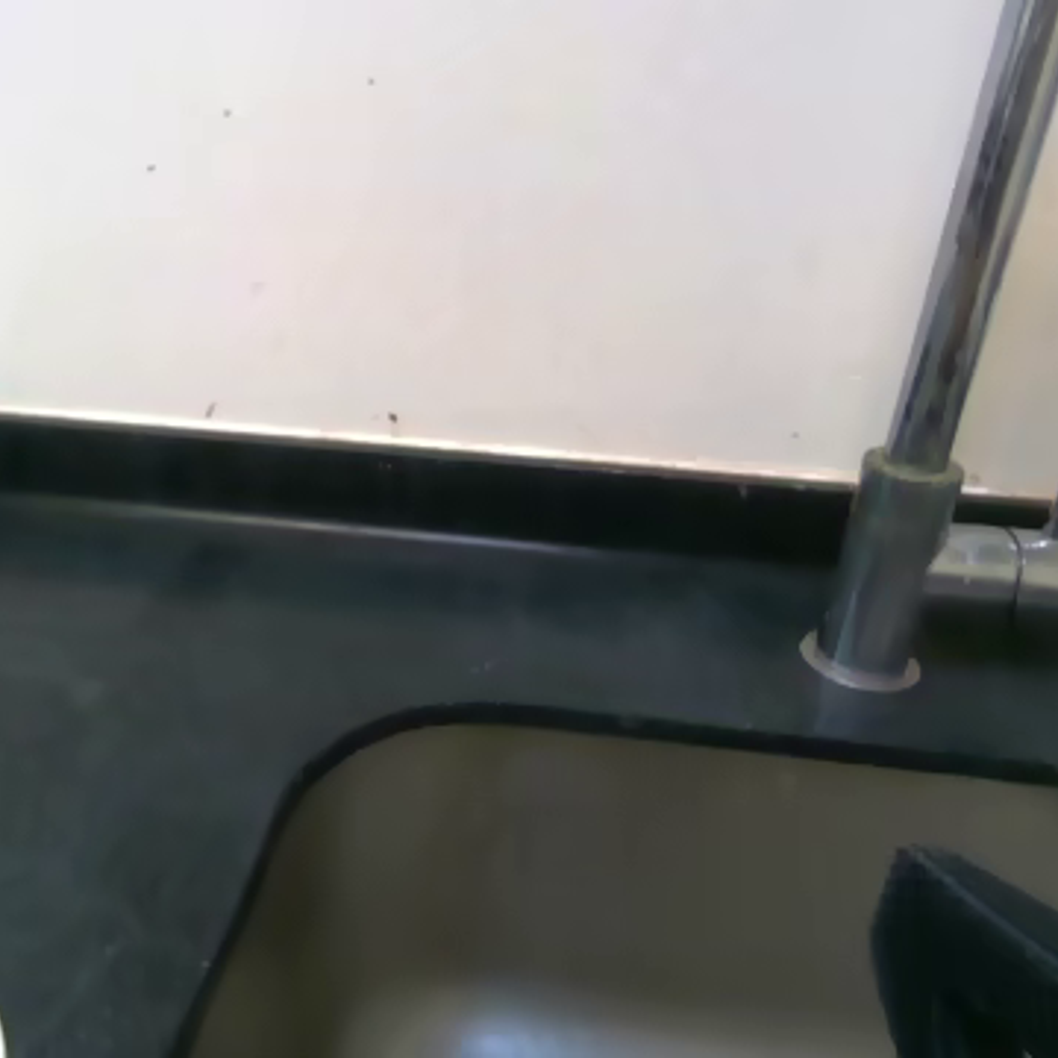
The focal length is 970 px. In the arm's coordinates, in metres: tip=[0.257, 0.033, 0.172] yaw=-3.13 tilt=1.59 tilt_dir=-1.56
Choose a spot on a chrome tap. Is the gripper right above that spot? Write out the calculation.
Chrome tap: at (959, 324)
Spot straight below the gripper: below the picture
Error right in the picture ≈ 0.187 m
Error up in the picture ≈ 0.268 m
Picture right, in the arm's axes = (cos(yaw), sin(yaw)) = (cos(-3.13), sin(-3.13)) = (-1.000, -0.012)
Picture up, in the arm's axes = (-sin(yaw), cos(yaw)) = (0.012, -1.000)
Move = error right × picture right + error up × picture up = 0.187 × (-1.000, -0.012) + 0.268 × (0.012, -1.000) = (-0.184, -0.270) m
New position = tip + move = (0.257, 0.033) + (-0.184, -0.270) = (0.073, -0.237) m
Length of the move = √((-0.184)² + (-0.270)²) = 0.327 m
Lined up (within 0.02 m)? 0.327 ≥ 0.02, so no
